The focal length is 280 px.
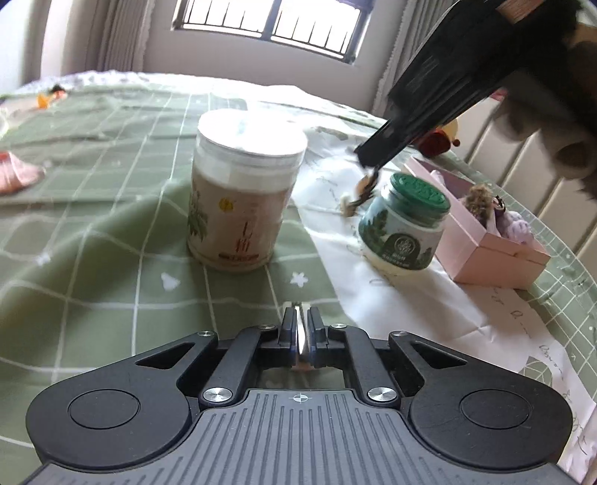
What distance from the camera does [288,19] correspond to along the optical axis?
5.081ft

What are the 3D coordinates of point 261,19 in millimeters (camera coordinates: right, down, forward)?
(-281, -1644, 1514)

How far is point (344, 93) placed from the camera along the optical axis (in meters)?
1.942

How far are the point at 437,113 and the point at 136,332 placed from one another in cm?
20.4

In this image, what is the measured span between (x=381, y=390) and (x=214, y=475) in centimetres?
4.5

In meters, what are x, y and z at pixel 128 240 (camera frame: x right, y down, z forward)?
(-0.123, -0.005, 0.172)

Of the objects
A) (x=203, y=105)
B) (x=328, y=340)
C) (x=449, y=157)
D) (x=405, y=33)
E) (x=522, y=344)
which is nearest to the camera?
(x=328, y=340)

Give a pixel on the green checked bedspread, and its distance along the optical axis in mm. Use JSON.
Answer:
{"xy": [93, 231], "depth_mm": 151}

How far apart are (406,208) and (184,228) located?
0.612 feet

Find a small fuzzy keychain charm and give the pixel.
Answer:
(360,194)

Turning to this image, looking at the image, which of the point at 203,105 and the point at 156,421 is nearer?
the point at 156,421

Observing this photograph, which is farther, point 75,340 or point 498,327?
point 498,327

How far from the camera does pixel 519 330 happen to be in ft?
0.791

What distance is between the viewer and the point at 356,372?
71mm

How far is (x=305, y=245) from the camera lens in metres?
0.253

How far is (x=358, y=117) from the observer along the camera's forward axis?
3.213 ft

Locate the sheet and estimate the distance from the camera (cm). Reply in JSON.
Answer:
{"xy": [410, 298], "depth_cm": 23.5}

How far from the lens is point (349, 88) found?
1.921 meters

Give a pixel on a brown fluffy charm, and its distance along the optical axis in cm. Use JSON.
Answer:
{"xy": [479, 201], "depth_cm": 30.0}

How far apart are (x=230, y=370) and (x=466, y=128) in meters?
1.215

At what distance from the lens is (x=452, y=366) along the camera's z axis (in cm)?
7.3
